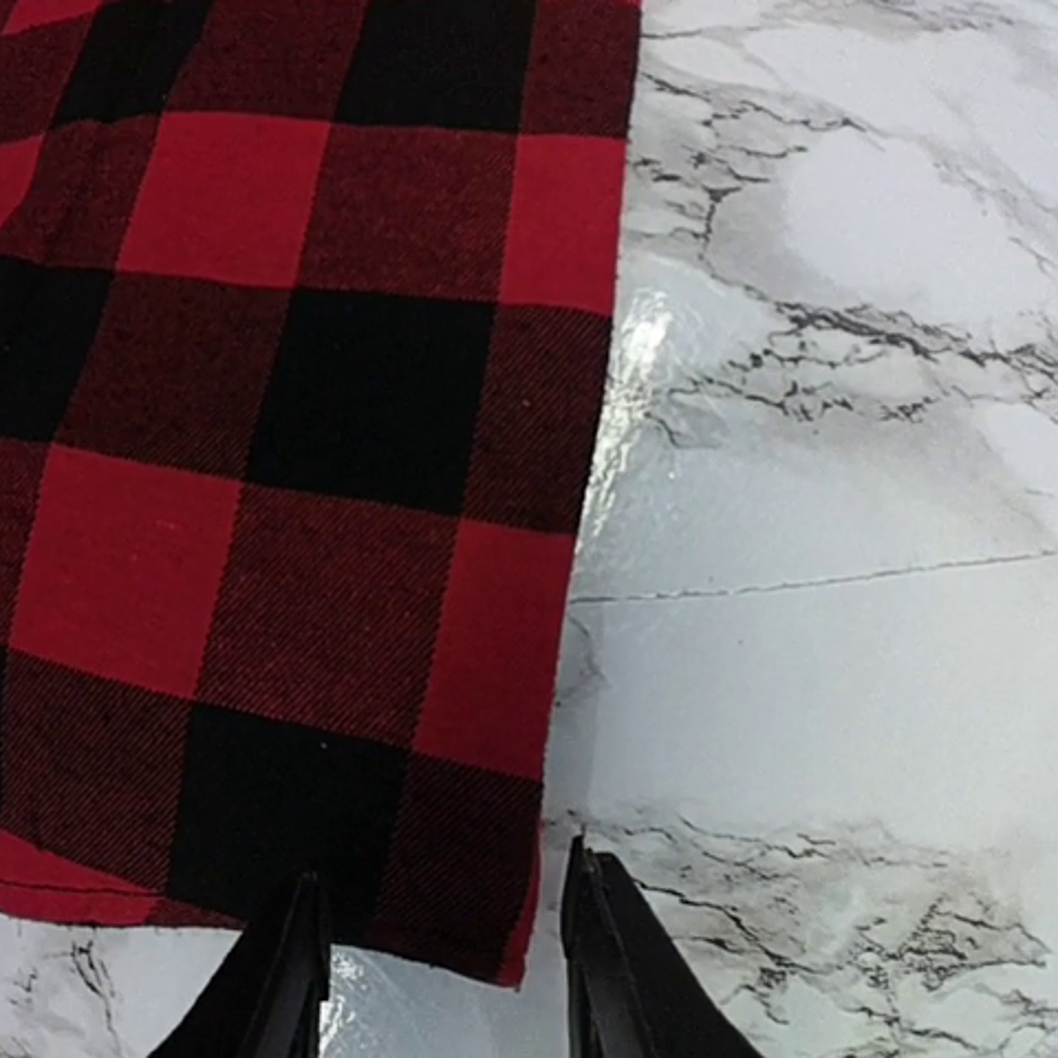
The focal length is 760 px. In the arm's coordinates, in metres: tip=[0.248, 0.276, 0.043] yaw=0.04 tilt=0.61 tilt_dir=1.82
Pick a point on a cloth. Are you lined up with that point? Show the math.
Cloth: at (168, 331)
Where the gripper would land, going straight down: (447, 857)
Offset right in the picture ≈ -0.051 m
Offset up in the picture ≈ 0.094 m
Picture right, in the arm's axes = (cos(yaw), sin(yaw)) = (cos(0.04), sin(0.04)) = (0.999, 0.040)
Picture up, in the arm's axes = (-sin(yaw), cos(yaw)) = (-0.040, 0.999)
Move = offset right * picture right + offset up * picture up = -0.051 * (0.999, 0.040) + 0.094 * (-0.040, 0.999) = (-0.055, 0.092) m
Goal = tip + move = (0.248, 0.276) + (-0.055, 0.092) = (0.193, 0.368) m
Length of the move = sqrt((-0.055)^2 + 0.092^2) = 0.107 m
Lined up (within 0.02 m)? 0.107 >= 0.02, so no
